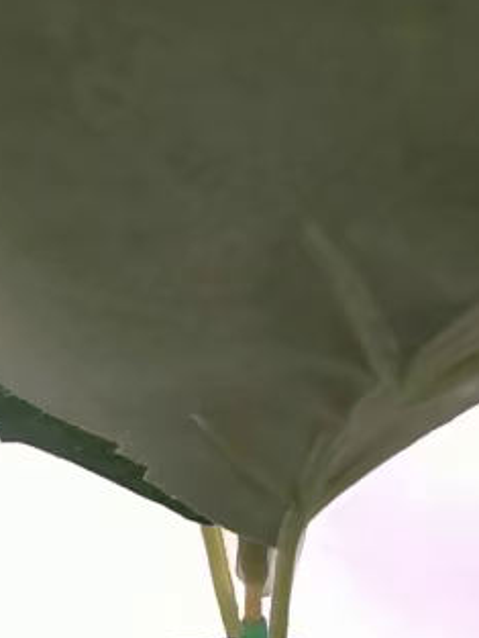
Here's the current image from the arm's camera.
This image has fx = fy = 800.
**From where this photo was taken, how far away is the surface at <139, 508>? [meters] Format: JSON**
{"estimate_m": 0.274}

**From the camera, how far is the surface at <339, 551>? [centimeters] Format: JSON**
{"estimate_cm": 27.3}

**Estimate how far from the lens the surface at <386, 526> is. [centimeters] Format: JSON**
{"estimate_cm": 27.4}

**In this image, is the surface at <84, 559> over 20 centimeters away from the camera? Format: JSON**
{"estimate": true}

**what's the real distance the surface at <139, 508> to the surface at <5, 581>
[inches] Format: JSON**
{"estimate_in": 1.9}

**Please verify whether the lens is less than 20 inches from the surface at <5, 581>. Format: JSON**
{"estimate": true}

